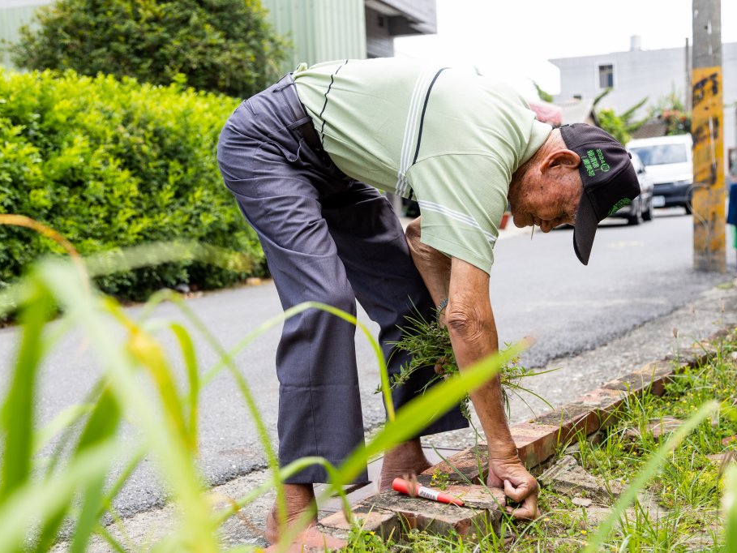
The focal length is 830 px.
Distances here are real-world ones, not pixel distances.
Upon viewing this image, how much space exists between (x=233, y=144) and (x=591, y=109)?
1029 inches

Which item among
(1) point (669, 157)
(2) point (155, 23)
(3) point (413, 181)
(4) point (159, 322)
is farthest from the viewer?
(1) point (669, 157)

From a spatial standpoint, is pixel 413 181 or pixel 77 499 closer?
pixel 413 181

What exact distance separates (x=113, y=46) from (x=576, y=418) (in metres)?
10.7

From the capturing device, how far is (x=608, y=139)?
2.38 metres

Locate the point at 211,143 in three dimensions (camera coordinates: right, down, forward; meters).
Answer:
(-1.69, -1.43, 8.91)

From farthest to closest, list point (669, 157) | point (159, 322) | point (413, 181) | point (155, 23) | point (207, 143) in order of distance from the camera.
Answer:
1. point (669, 157)
2. point (155, 23)
3. point (207, 143)
4. point (413, 181)
5. point (159, 322)

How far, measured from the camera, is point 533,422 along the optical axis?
9.31 ft

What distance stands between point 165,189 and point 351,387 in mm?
6415

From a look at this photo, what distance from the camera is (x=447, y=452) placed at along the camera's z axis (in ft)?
10.5

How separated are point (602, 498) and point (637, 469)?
0.68ft

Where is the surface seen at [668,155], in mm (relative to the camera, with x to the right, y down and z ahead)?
(7552, -3051, 20923)

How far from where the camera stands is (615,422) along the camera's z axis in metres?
2.98

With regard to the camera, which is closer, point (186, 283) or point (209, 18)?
point (186, 283)

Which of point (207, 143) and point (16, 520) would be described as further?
point (207, 143)

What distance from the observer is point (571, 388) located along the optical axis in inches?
163

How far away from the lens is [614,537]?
2023mm

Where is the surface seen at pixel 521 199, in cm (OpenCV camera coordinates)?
(45, -22, 244)

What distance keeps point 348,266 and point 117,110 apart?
5789mm

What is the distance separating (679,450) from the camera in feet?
8.49

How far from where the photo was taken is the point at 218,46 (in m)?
12.2

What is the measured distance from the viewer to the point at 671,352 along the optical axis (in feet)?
15.3

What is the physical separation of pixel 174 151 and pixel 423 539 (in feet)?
23.2
